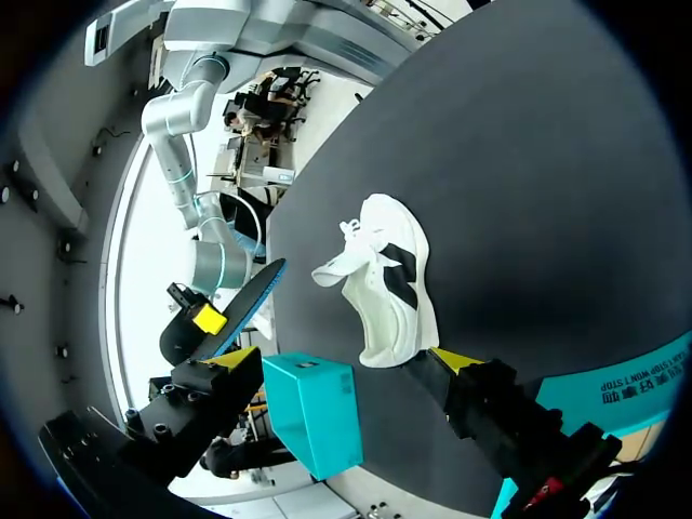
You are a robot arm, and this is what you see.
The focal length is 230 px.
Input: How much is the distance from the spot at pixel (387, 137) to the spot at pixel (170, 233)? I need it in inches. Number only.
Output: 131.0
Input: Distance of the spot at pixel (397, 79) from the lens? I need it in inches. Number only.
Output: 15.4
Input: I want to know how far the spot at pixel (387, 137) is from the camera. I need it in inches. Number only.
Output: 16.8
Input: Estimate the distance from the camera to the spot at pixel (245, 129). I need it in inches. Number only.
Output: 107.2
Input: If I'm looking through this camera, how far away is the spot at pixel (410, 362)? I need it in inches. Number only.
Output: 14.5
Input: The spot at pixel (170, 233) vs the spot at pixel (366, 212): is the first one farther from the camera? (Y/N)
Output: Y
